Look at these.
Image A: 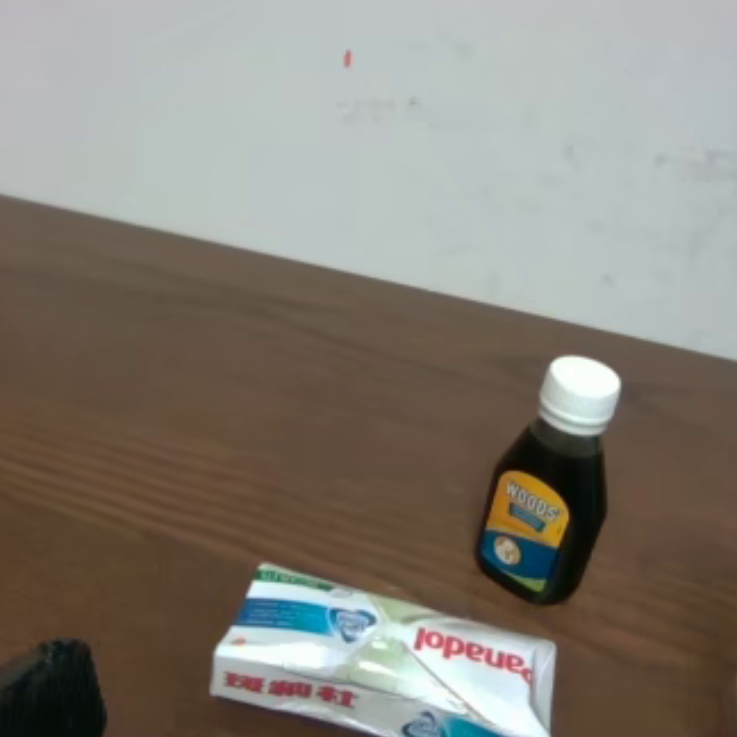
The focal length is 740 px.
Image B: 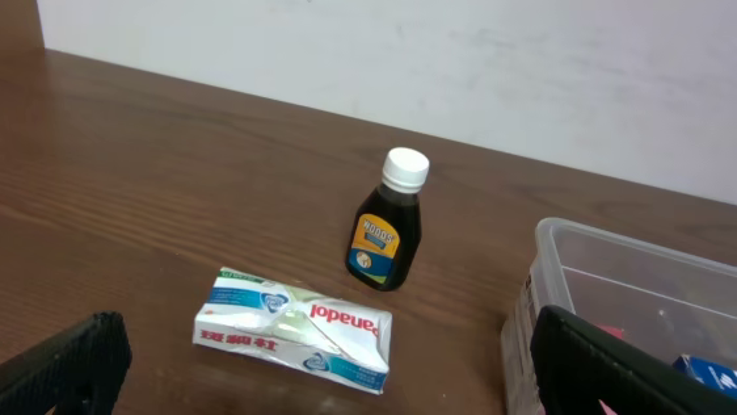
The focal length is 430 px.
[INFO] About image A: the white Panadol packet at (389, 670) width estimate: 47 mm
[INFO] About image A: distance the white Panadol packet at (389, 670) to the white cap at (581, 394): 125 mm
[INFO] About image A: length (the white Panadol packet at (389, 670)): 118 mm
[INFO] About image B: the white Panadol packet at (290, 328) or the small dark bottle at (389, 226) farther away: the small dark bottle
